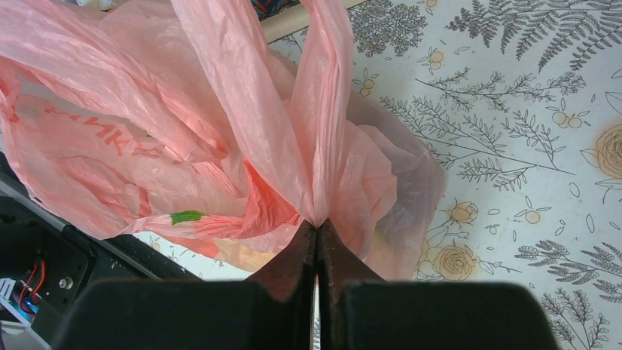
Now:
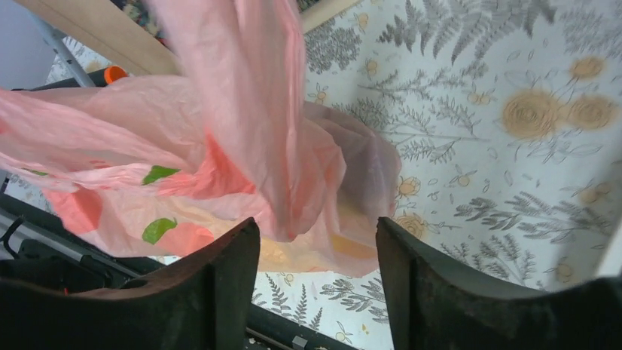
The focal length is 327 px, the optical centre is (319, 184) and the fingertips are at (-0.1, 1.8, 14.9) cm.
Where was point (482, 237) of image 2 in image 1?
[546, 288]
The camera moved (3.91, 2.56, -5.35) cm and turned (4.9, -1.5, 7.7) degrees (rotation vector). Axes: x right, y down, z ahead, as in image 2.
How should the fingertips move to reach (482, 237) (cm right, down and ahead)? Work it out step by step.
Match in image 1: (546, 288)
Lens distortion: small
Without the rotation = (546, 288) rotated by (-4.9, 1.5, -7.7) degrees = (580, 288)
Shift in x = 580 - 482 = 98 px
Pixels from centre = 580 - 319 = 261 px
Depth = (focal length · move right - pixels from centre · move ahead) / shift = (327 · 3.91 - 261 · (-5.35)) / 98 = (1278.57 - (-1396.35)) / 98 = 2674.92 / 98 = 27.3 cm
Right of the camera = (x - centre x) · depth / focal length = (482 - 319) · 27.3 / 327 = 13.6 cm
Down from the camera = (y - centre y) · depth / focal length = (237 - 184) · 27.3 / 327 = 4.4 cm
Offset = (right, down, depth) - fingertips = (13.6, 4.4, 27.3) - (-0.1, 1.8, 14.9) = (13.7, 2.6, 12.4) cm
Would the fingertips close on that exact spot? no
